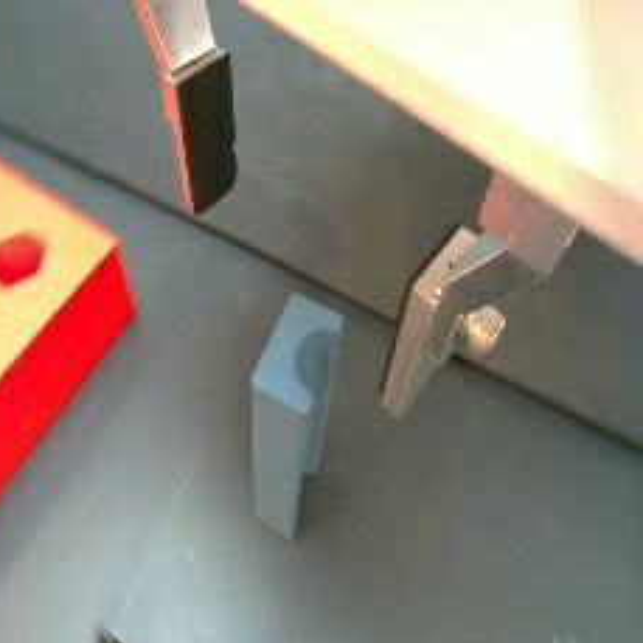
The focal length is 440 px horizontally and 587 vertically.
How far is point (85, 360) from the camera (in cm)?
27.3
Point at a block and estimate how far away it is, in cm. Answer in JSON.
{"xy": [293, 383], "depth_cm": 16.1}
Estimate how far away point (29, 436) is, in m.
0.252
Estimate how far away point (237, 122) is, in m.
0.316
